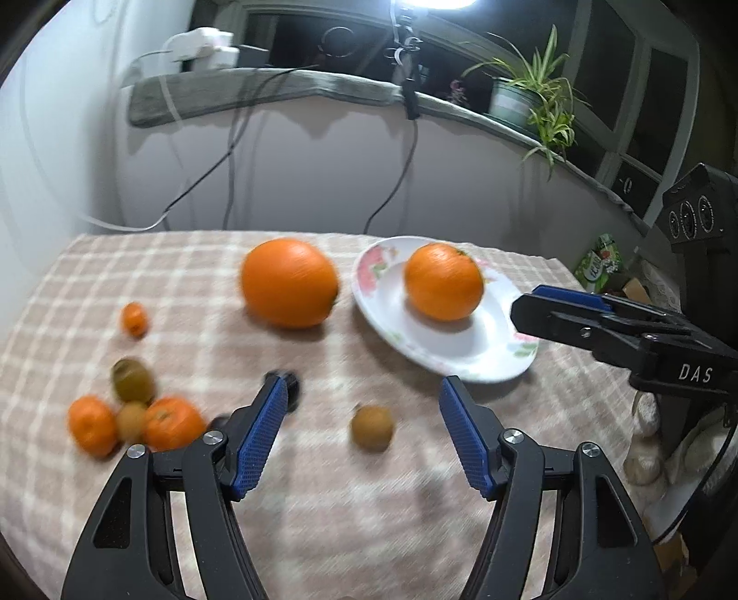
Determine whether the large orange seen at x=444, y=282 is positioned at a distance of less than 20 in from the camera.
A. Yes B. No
A
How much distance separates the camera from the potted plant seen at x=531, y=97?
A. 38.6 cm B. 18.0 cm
A
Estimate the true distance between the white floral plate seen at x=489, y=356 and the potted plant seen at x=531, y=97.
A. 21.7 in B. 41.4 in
A
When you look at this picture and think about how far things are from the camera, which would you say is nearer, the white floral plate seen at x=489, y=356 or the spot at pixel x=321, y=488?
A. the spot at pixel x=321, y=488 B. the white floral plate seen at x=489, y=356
A
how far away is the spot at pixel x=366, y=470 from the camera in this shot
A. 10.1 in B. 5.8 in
B
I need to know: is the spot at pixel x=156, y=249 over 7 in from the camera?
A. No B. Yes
B
